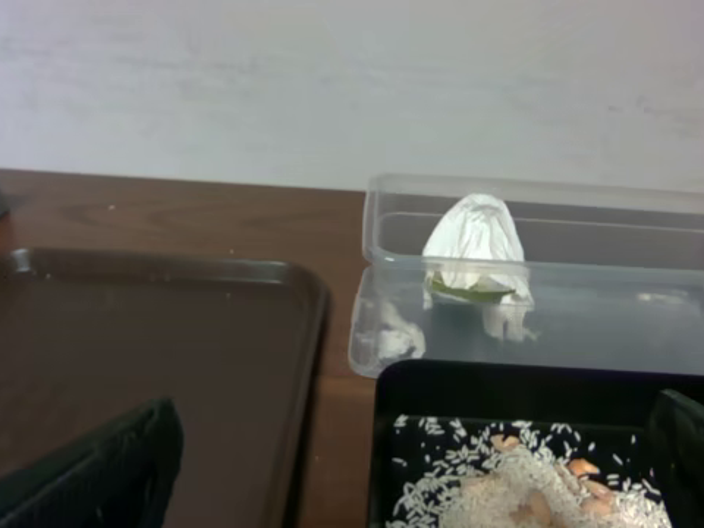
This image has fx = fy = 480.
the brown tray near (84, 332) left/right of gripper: left
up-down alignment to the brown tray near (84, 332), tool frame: 0.12 meters down
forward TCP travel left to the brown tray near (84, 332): 0.22 meters
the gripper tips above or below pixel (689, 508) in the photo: above
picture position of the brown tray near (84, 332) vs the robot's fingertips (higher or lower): higher
